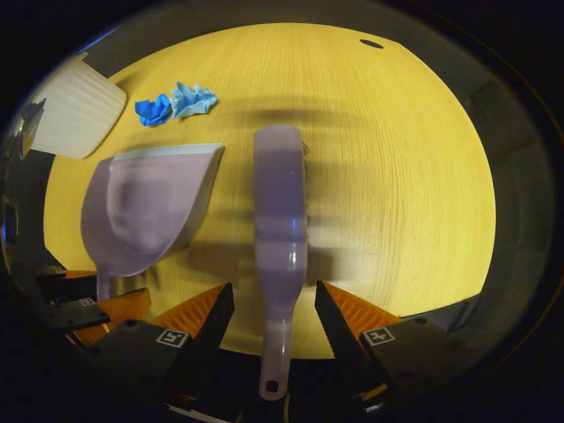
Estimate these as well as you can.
Along the camera's viewing axis, the yellow wooden desktop @ <398, 176> is 160 millimeters out.
The spot at <386, 114> has a depth from the camera of 166 millimeters.
From the look of it, the spot at <345, 104> is 173 millimeters from the camera.
Compared with the spot at <352, 342>, the spot at <359, 263> is farther from the lens by 96 millimeters.
The distance from the camera to the spot at <210, 255> is 177 millimeters.
The spot at <124, 284> is at a depth of 187 millimeters.
The 3D distance between the yellow wooden desktop @ <398, 176> and the spot at <352, 342> comes to 168 millimeters.
